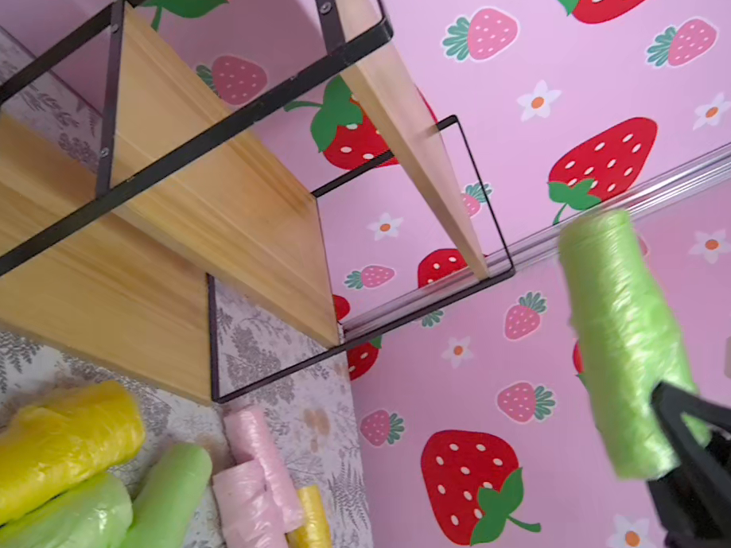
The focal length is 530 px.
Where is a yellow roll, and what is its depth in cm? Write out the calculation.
Pixel: (79, 432)
Endpoints: (15, 415), (57, 494)
Size in pixels = √((57 - 15)² + (494 - 415)²) = 89 px
Real size ≈ 6.1 cm
Distance from the camera = focal length · real size / size in pixels = 530 · 6.1 / 89 = 36.3 cm
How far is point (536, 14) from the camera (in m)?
0.644
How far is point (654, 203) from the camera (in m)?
0.888
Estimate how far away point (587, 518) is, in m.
0.753
